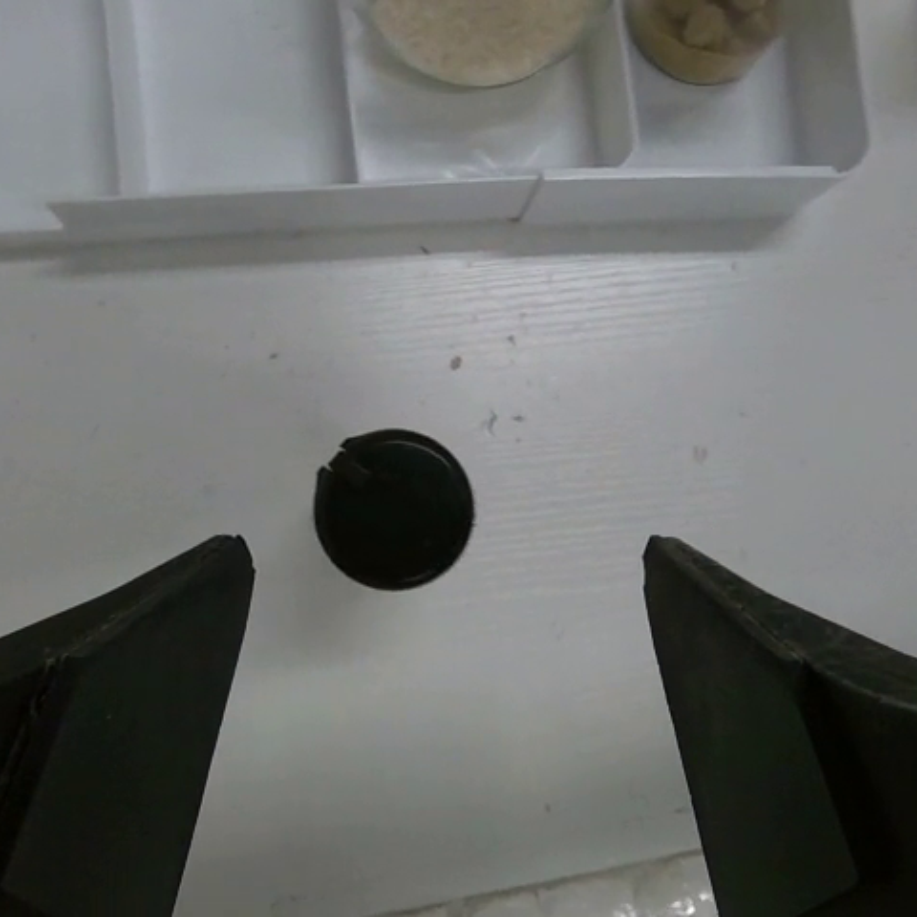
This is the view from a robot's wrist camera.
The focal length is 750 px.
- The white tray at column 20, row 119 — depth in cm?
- approximately 27.4 cm
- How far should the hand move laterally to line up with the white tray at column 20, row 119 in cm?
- left: 16.2 cm
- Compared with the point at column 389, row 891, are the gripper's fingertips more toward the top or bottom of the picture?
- top
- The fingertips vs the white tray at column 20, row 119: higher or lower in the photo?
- lower
